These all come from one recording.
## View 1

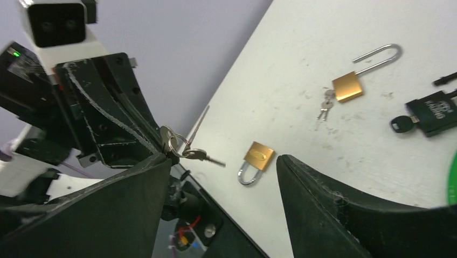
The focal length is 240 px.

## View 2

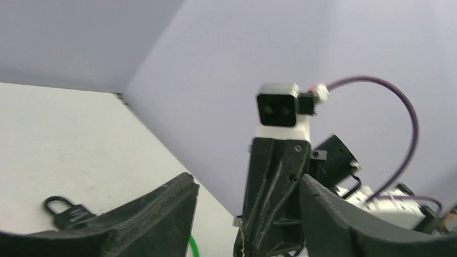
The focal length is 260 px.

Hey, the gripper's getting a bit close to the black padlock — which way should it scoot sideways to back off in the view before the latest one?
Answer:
Left
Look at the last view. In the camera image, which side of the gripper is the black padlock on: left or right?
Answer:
Left
